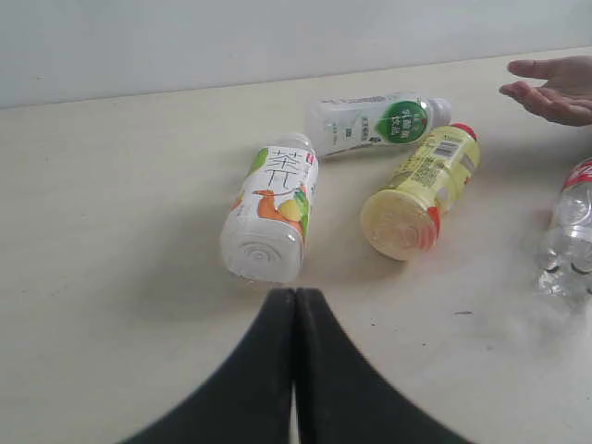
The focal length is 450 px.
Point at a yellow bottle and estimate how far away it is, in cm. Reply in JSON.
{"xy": [400, 217], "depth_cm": 37.3}
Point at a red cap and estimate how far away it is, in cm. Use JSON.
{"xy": [463, 127], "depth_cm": 49.8}
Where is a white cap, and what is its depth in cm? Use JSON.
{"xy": [442, 110], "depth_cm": 54.8}
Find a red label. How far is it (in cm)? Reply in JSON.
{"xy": [583, 171], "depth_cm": 42.0}
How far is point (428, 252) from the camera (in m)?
0.407
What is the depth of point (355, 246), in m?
0.408
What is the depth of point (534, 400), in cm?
29.7
